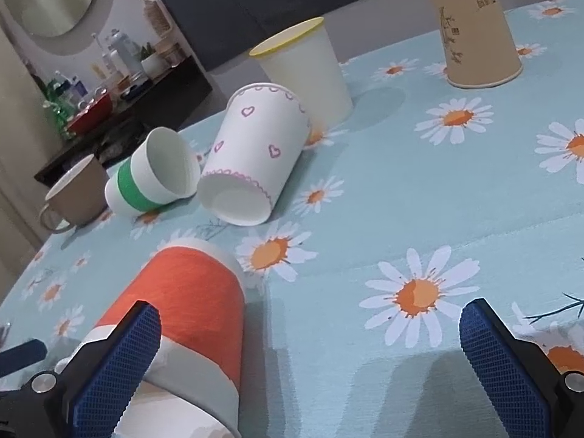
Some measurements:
Suppose a robot labels objects in order along a horizontal pass, and the heart-patterned cup @ (264, 130) gets a later label than the brown cup @ (476, 37). Did it start at the right or left?
A. left
B. right
B
If a robot used the heart-patterned cup @ (264, 130)'s position as its estimate of where the brown cup @ (476, 37) is, which way would that estimate be off in the image, left or right?
A. left
B. right
A
